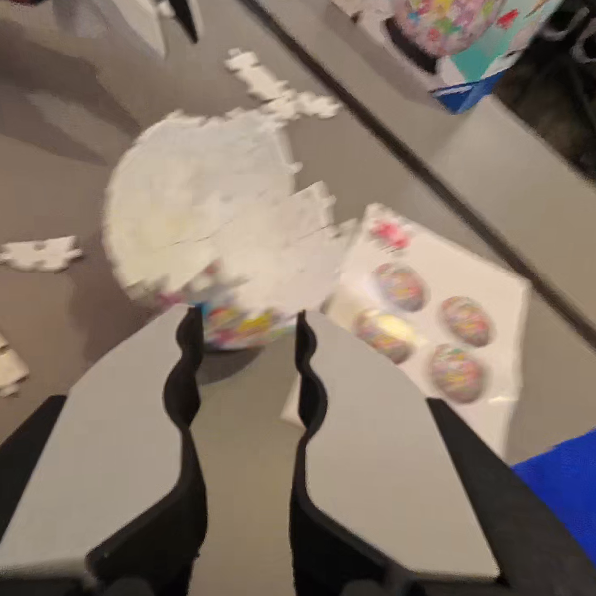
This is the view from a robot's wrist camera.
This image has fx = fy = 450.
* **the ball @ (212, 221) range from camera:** 24.9 cm
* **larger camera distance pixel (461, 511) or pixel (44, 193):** pixel (44, 193)
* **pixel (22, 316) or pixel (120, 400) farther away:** pixel (22, 316)
